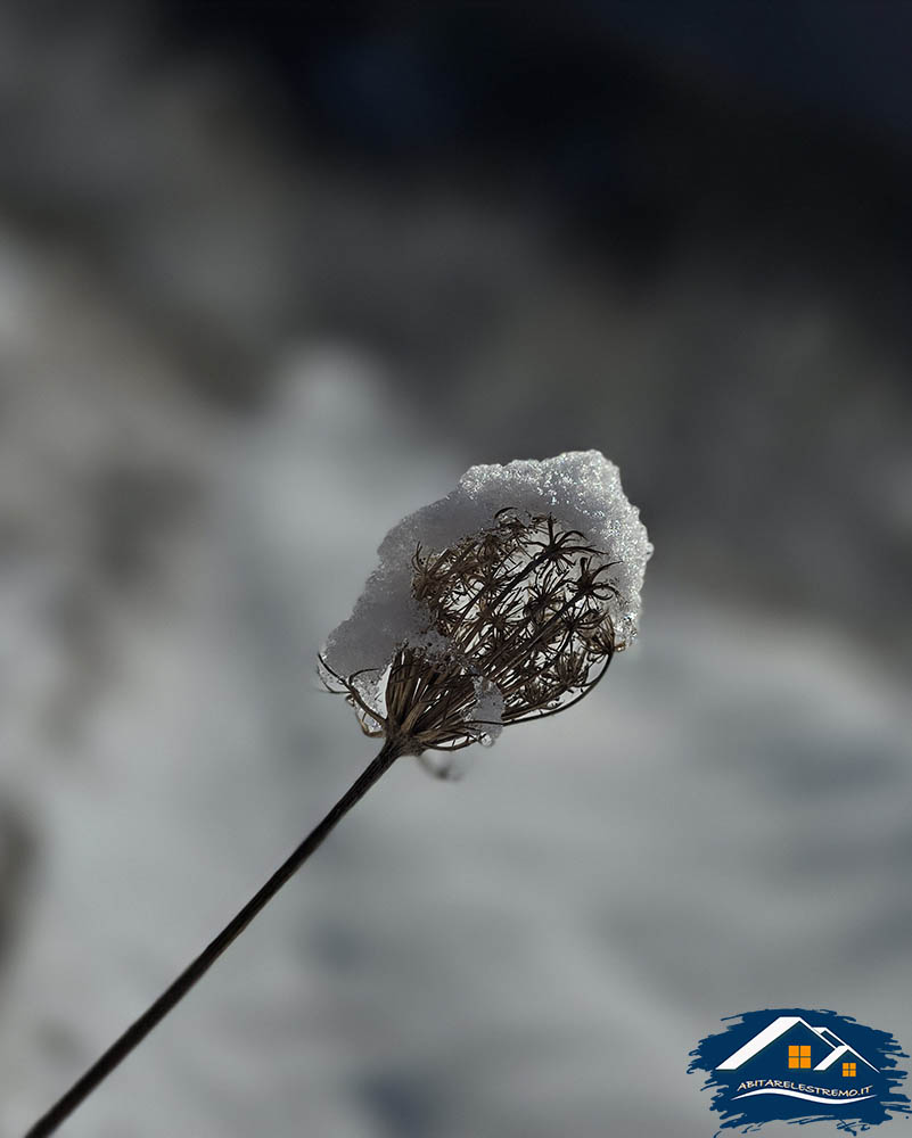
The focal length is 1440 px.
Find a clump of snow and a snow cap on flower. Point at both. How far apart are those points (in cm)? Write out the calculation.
Clump of snow: pixel (475, 512), depth ≈ 20.9 cm
Snow cap on flower: pixel (494, 601), depth ≈ 20.9 cm
Offset across the image ≈ 1.3 cm
Depth offset = 20.9 − 20.9 = 0.0 cm
Straight-line distance = √(offset across the image² + depth offset²) = √(1.3² + 0.0²) = 1.3 cm
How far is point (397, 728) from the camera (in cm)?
19.8
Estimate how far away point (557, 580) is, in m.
0.211
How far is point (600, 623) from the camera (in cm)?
21.2
